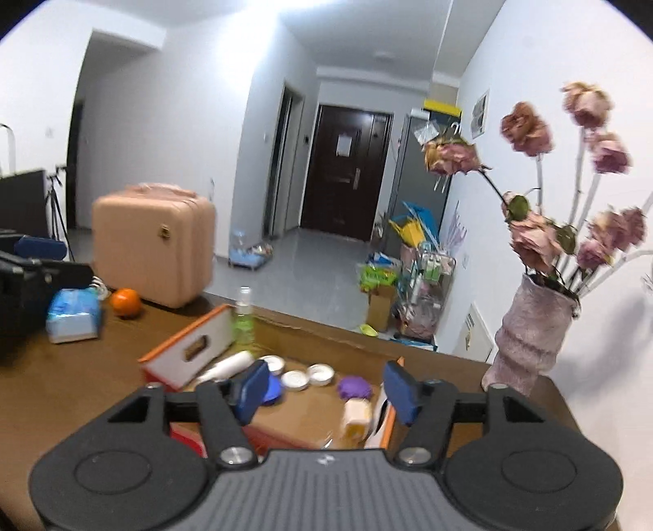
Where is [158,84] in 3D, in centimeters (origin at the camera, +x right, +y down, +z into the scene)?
(-187.0, -231.2, 237.3)

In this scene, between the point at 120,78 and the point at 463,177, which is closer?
the point at 463,177

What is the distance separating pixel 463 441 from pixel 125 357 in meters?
0.58

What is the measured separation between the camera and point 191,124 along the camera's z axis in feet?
8.17

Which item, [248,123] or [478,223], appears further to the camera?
[248,123]

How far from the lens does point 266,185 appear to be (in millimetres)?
3444

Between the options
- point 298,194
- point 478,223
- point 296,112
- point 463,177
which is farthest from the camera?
point 298,194

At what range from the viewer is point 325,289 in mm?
2898

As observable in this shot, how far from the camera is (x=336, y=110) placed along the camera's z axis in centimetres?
418.2

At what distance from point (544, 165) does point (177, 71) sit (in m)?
3.38

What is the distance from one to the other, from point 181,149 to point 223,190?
696 millimetres

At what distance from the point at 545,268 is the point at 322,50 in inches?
164.81

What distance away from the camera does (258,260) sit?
9.914 ft

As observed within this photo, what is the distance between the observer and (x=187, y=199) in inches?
22.35

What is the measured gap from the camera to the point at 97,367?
39.7 centimetres

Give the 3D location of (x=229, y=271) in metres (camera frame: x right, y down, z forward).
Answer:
(-0.963, -0.213, 2.892)

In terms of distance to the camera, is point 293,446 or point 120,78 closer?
point 293,446

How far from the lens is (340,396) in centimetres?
46.6

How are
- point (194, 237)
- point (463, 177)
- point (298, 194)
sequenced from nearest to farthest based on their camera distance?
point (194, 237) → point (463, 177) → point (298, 194)

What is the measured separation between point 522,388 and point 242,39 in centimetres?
333.0

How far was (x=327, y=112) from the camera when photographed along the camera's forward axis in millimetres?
4226

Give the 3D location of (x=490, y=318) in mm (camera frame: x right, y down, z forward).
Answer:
(704, 109, 1176)

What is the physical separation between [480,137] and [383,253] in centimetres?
166.7
